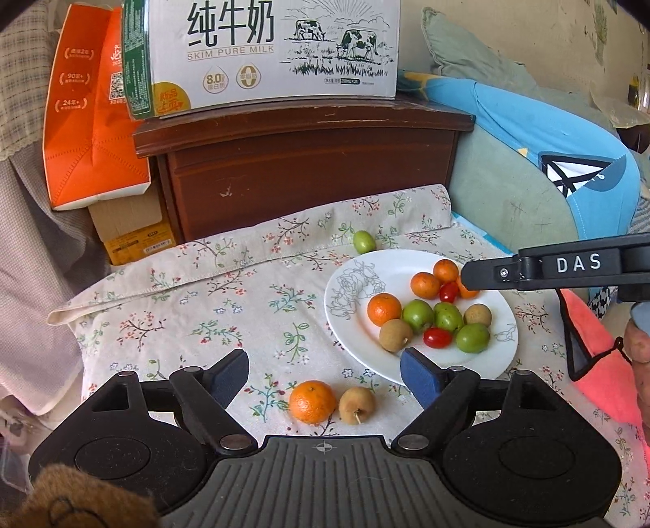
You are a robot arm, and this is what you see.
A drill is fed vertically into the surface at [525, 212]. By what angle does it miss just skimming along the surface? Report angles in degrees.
Approx. 0°
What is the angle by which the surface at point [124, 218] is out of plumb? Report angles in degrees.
Approx. 7°
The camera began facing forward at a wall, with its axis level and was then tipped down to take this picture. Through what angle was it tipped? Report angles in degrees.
Approx. 36°
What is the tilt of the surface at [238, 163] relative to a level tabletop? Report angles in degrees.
Approx. 88°
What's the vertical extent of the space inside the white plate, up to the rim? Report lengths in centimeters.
Approx. 1.3 cm
